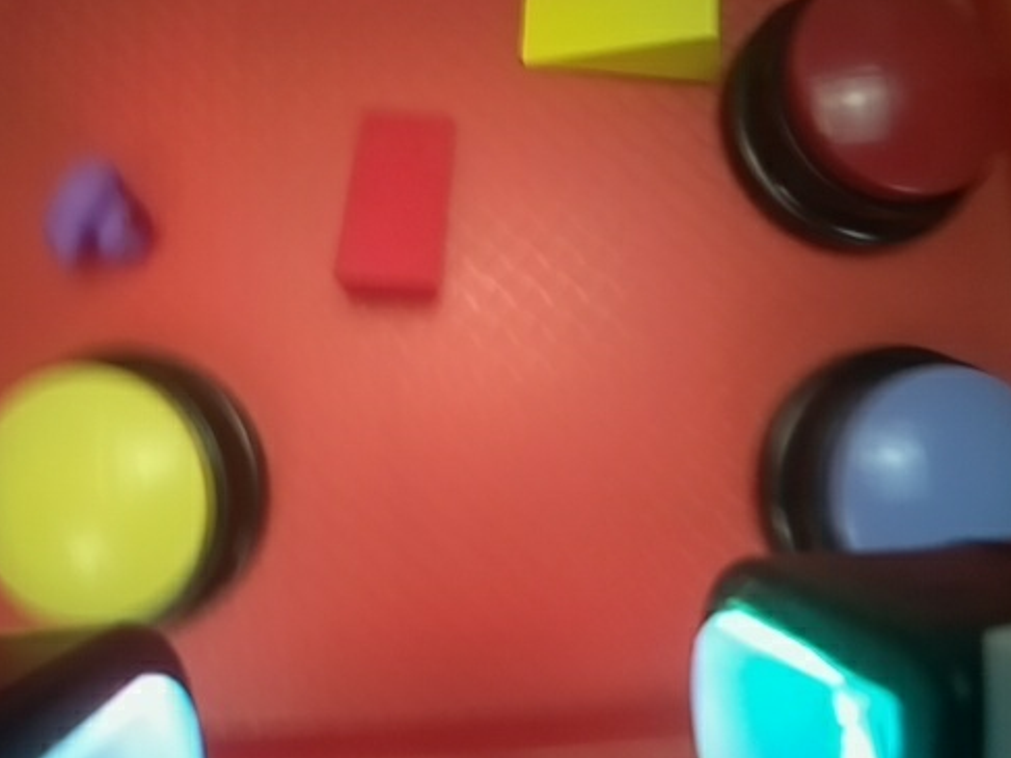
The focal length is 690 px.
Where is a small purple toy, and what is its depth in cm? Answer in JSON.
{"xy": [100, 225], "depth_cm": 20.9}
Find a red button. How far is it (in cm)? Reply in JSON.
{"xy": [889, 69], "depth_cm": 18.4}
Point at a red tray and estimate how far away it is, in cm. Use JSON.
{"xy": [511, 462], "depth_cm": 22.3}
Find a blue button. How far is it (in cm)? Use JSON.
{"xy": [943, 457], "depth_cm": 18.6}
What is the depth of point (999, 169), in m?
0.222
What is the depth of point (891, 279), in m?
0.222
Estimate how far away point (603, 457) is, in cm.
22.3
